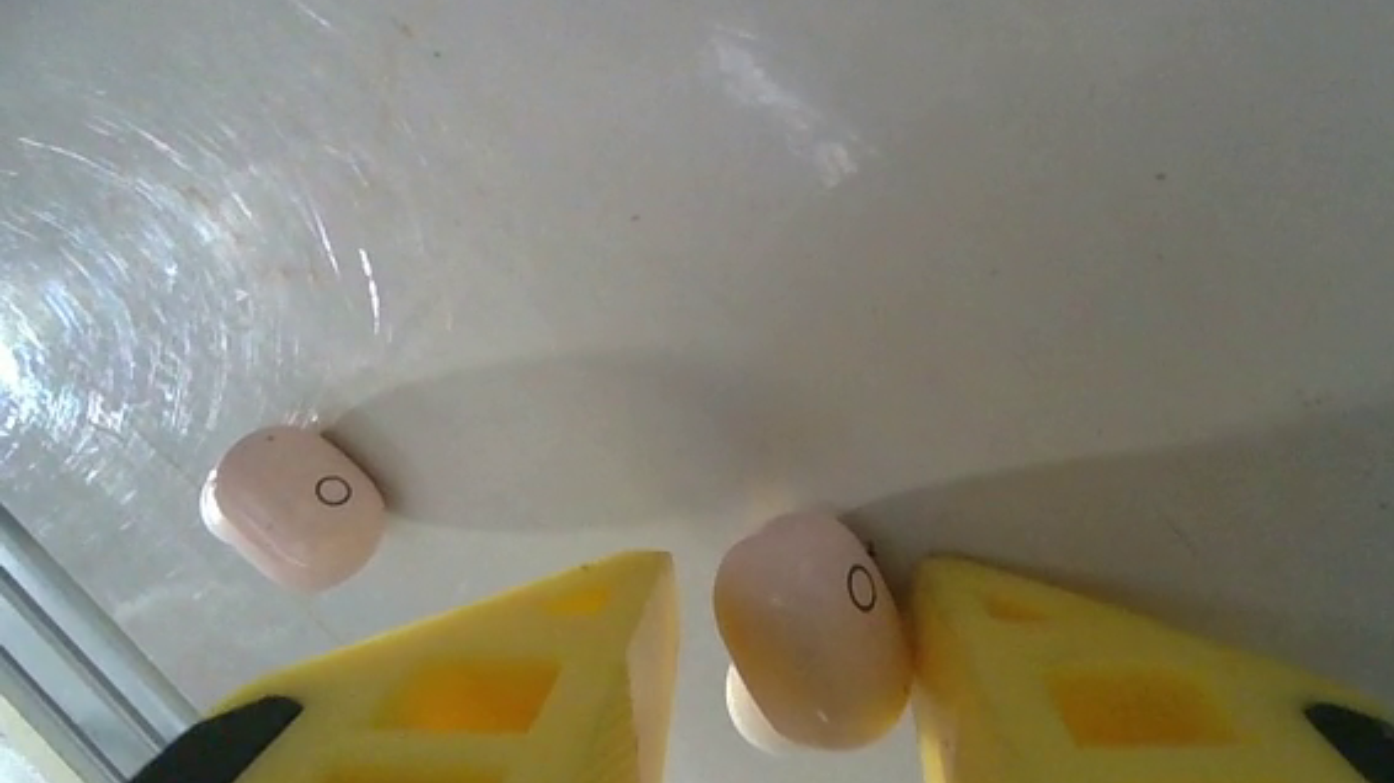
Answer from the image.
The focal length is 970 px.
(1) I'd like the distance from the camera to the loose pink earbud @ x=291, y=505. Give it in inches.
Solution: 4.5 in
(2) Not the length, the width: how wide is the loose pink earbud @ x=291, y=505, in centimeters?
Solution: 2.1 cm
